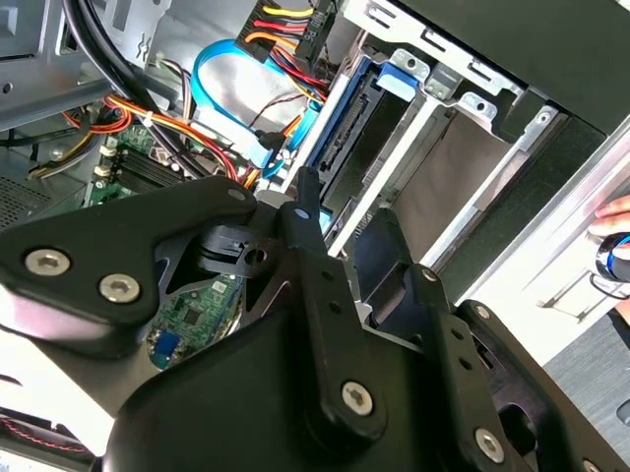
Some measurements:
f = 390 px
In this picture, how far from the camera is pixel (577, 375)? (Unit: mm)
Its depth is about 1570 millimeters.
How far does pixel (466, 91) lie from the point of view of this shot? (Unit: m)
Depth: 0.166 meters.
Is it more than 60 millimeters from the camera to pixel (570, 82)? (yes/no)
yes
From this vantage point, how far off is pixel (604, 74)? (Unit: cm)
14.4 centimeters or so.
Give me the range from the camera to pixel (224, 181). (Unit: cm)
I'd say 11.3 centimeters.
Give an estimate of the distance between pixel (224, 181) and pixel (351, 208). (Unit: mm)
~99 millimeters
